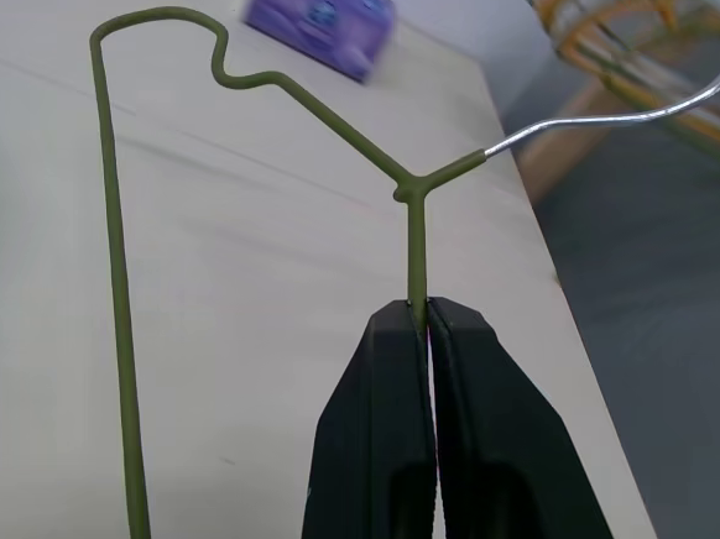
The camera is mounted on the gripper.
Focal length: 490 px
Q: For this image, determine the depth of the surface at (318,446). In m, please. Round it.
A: ~0.07 m
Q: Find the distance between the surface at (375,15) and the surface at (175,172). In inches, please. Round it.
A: ~10 in
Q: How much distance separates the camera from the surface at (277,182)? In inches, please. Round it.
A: ~12 in
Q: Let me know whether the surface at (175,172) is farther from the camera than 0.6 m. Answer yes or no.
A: No
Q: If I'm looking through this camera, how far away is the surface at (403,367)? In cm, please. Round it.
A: ~7 cm
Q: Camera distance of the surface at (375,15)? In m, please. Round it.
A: ~0.44 m
